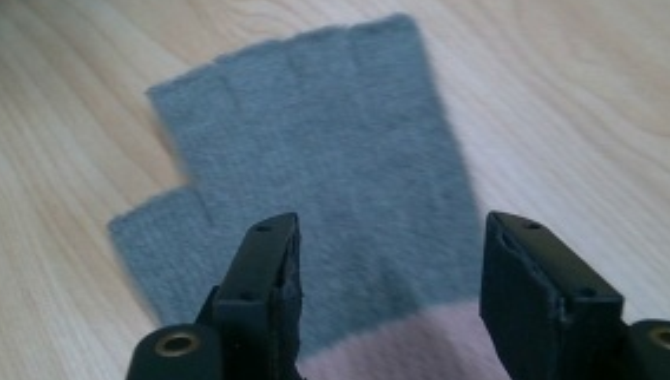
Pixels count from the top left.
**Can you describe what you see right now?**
A blue-grey fingerless glove with a pink cuff lies on a light wood-grained surface, with two black gripper jaws in the foreground.

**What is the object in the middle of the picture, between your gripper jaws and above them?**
A fingerless knit glove

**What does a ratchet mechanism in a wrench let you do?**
It lets you keep turning a fastener in one direction without lifting the wrench off to reset it.

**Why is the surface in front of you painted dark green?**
It isn't dark green; it is a light, wood-grained surface.

**From the camera, how far is the glove seen at [343, 159]? Reply in plain English.**
It's about 16.7 centimetres away.

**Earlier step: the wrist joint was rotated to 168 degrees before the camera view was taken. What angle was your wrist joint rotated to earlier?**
168 degrees

